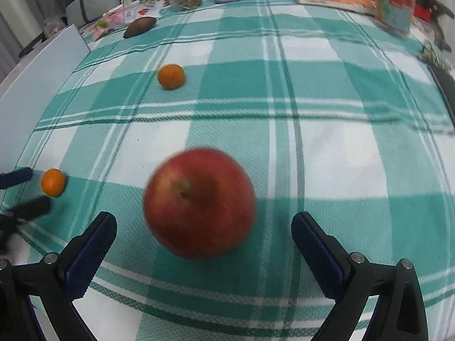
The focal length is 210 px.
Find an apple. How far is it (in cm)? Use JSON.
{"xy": [200, 203], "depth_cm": 9.4}
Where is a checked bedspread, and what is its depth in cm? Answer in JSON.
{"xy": [334, 157], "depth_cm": 14.4}
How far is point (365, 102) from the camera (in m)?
0.163
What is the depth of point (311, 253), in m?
0.080
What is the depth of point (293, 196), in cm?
13.7
